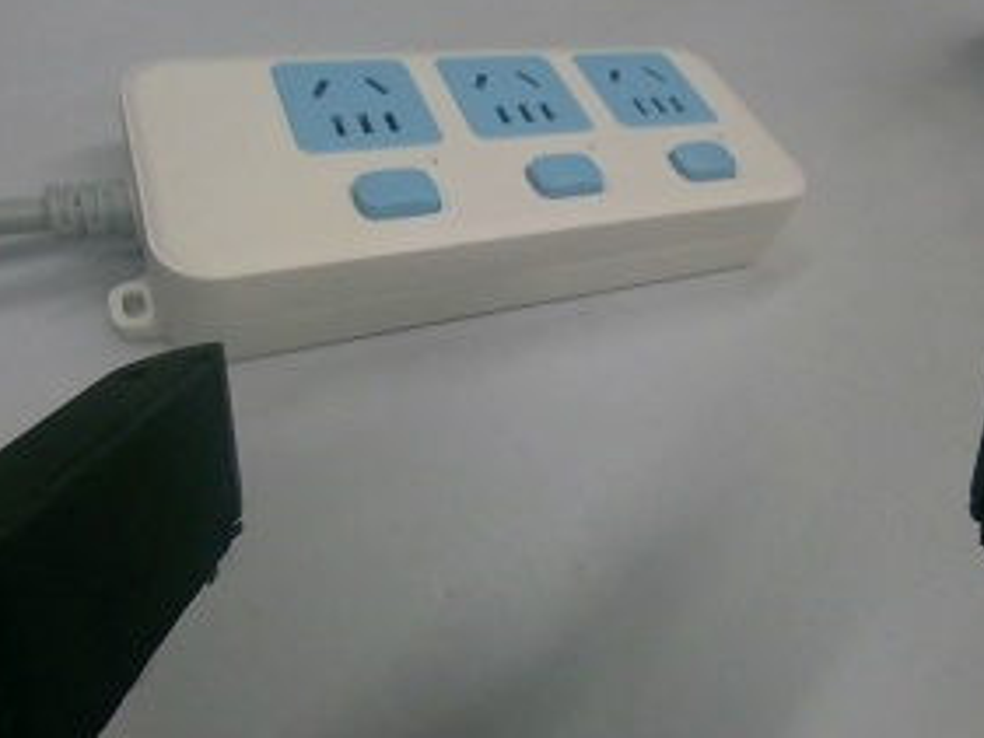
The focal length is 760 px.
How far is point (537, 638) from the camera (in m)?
0.137
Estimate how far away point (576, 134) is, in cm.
19.2
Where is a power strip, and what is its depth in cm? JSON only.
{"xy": [379, 194], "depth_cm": 16.0}
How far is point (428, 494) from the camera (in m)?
0.150
